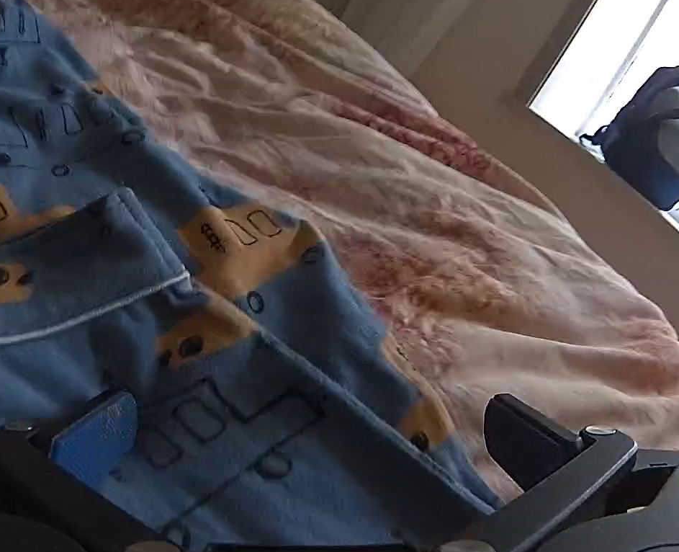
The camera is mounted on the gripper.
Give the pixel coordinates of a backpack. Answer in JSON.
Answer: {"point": [664, 148]}
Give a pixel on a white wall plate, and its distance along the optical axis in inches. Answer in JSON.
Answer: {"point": null, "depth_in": null}
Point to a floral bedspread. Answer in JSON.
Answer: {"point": [376, 175]}
